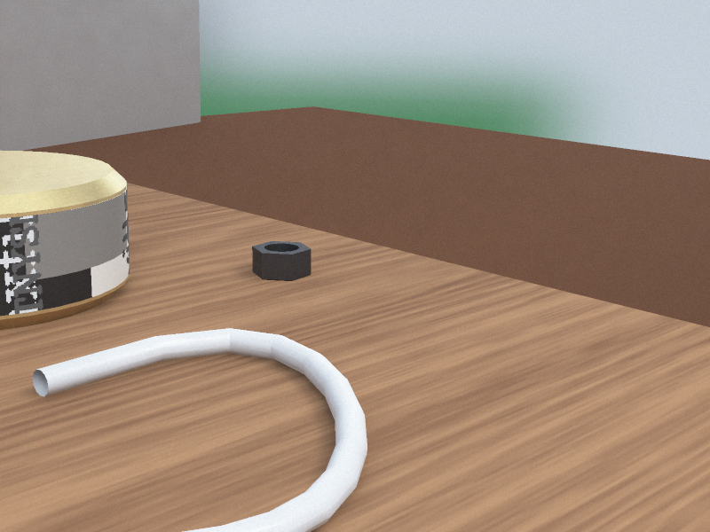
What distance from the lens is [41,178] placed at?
28.9cm

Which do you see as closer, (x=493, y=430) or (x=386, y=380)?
(x=493, y=430)

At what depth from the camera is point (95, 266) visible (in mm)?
285

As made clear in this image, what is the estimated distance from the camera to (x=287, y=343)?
250mm

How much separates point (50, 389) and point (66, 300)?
54 millimetres

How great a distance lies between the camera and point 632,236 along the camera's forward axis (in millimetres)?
3220

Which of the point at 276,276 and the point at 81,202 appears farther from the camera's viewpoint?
the point at 276,276

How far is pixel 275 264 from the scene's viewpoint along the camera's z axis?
0.323 metres

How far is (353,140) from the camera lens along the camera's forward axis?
509.2 cm

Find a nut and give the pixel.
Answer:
(281,261)

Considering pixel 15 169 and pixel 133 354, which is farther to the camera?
pixel 15 169

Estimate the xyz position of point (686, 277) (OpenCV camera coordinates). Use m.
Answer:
(0.862, 0.029, 2.770)

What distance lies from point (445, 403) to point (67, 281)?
0.108 m

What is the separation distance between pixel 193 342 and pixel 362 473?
7.2 centimetres

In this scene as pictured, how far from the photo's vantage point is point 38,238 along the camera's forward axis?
0.269 metres

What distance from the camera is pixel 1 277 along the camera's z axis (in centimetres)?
26.6

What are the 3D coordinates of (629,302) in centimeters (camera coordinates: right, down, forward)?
(65.2, 8.7, 252.8)

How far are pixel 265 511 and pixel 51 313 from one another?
0.386 feet
